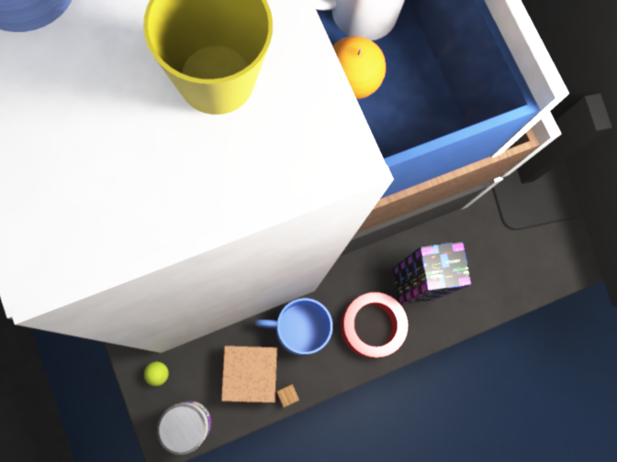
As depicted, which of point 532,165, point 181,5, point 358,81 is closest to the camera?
point 181,5

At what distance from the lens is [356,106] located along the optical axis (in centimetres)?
48.5

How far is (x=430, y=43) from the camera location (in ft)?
2.220

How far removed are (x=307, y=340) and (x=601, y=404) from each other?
111.2cm

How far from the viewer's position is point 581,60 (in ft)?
3.198

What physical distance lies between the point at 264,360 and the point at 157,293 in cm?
53.3

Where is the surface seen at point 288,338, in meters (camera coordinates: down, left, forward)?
(0.188, 0.034, 1.102)

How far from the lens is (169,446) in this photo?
37.37 inches

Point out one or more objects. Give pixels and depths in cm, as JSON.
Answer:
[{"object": "box", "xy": [431, 272], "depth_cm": 94.3}, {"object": "cube", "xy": [287, 395], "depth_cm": 105.8}, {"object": "cup", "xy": [210, 48], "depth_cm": 48.2}]

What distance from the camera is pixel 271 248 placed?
0.548 meters

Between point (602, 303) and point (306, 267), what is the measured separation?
4.585 ft

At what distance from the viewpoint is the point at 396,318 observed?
108.7 cm

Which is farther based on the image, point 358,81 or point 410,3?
point 410,3

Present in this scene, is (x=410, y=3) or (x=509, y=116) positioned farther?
(x=410, y=3)

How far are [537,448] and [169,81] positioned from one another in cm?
163.1

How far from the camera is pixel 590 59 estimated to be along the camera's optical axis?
0.952m

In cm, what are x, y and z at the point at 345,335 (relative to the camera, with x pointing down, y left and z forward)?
(17.8, -6.3, 107.7)

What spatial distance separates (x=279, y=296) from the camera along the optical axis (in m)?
0.972
